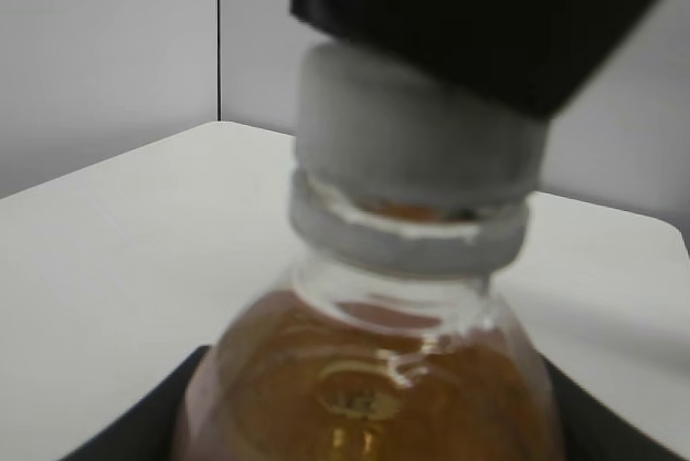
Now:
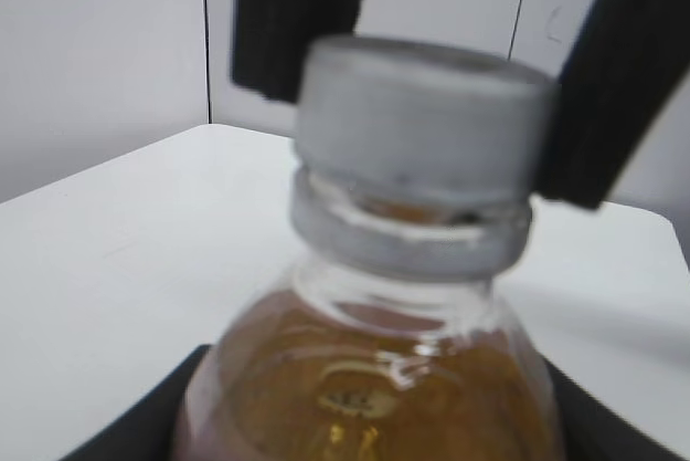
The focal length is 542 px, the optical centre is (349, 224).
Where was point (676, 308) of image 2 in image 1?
[680, 317]
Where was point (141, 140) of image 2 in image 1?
[149, 137]
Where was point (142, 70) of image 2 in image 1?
[152, 66]
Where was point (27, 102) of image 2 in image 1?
[36, 95]
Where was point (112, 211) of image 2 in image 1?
[118, 206]
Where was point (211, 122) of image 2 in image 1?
[220, 119]
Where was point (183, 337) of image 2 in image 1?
[185, 333]
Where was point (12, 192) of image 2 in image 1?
[20, 185]
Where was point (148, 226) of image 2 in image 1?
[153, 221]
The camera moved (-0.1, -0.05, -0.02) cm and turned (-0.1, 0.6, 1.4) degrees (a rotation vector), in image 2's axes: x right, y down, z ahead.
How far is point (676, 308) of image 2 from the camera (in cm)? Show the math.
In image 1: (680, 317)
Lens distortion: small
Without the rotation = (680, 317) rotated by (0.1, -0.6, -1.4) degrees = (674, 307)
Disparity in x = 674 - 676 = -2 px, too small to triangulate
Depth by eye ~ 41.2 cm
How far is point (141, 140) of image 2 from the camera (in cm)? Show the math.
In image 1: (149, 137)
Lens distortion: small
Without the rotation = (149, 137) rotated by (0.1, -0.6, -1.4) degrees = (140, 141)
Disparity in x = 140 - 141 = -1 px, too small to triangulate
Depth by eye ~ 67.4 cm
